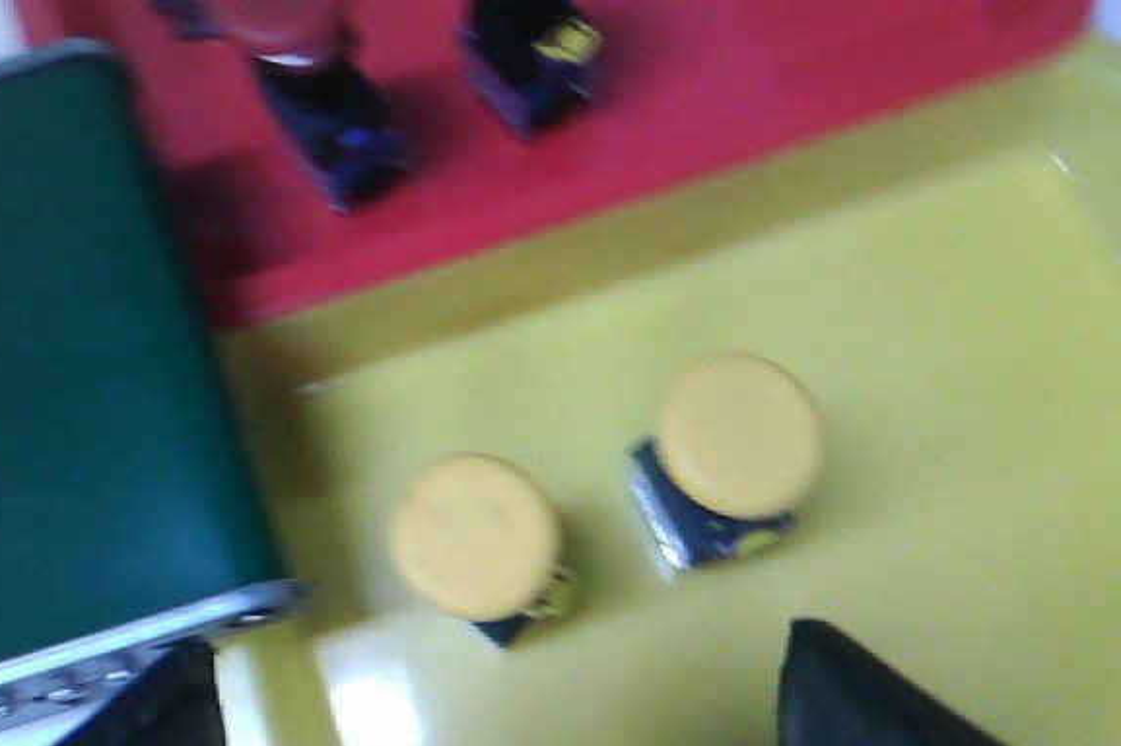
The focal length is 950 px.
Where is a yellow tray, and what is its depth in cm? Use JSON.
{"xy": [919, 261], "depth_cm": 31.3}
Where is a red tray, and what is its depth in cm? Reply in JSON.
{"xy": [708, 82], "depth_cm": 32.8}
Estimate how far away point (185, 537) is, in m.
0.22
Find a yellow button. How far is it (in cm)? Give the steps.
Location: (739, 441)
Endpoints: (657, 436), (820, 436)
Span in pixels = 820 - 657 = 163 px
Physical span: about 3.7 cm
Distance from the camera = focal length * physical span / span in pixels = 950 * 3.7 / 163 = 21.6 cm
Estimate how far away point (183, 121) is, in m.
0.33
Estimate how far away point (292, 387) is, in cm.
30.2
